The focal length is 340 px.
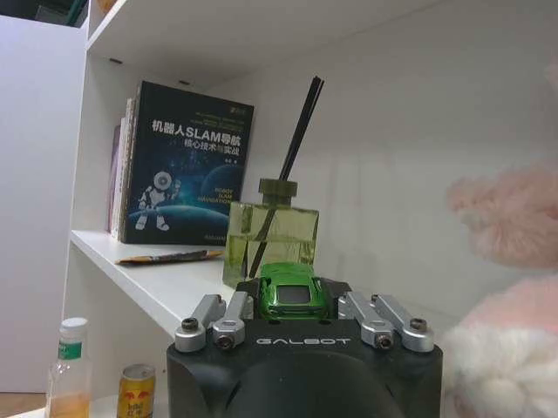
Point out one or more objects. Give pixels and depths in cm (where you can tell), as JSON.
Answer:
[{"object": "tiny green toy car", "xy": [293, 292], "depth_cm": 19.3}, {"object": "pink plush toy", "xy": [532, 308]}, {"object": "pale green reed diffuser", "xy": [271, 230], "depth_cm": 34.8}]

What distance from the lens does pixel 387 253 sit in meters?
0.393

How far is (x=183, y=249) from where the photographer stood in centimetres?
56.2

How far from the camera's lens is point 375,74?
16.41 inches

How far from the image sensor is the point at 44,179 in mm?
1747

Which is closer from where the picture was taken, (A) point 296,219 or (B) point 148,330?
(A) point 296,219

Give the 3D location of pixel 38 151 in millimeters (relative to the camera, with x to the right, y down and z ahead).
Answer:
(-1206, -312, 1723)

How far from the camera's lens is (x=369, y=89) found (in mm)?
423

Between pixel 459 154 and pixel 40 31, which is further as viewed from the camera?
pixel 40 31

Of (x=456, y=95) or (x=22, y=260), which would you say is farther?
(x=22, y=260)

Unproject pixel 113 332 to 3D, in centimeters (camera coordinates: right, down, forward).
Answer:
(-33.3, 24.9, 69.9)

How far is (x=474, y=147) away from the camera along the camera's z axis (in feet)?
1.067

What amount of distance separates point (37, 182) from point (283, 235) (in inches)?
72.80

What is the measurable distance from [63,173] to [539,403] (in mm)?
2090

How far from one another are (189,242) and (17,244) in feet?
5.233

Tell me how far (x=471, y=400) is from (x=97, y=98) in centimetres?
72.0

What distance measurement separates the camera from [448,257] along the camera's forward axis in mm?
339

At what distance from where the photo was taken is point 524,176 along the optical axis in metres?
0.188
